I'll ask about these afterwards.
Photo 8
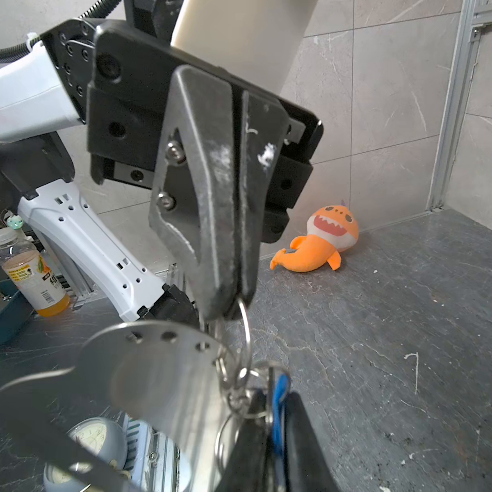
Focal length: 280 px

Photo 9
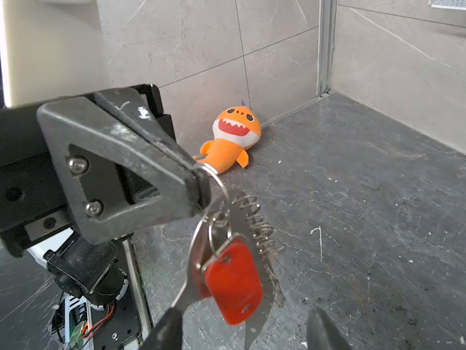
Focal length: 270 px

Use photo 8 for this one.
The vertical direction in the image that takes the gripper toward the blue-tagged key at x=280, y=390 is up.
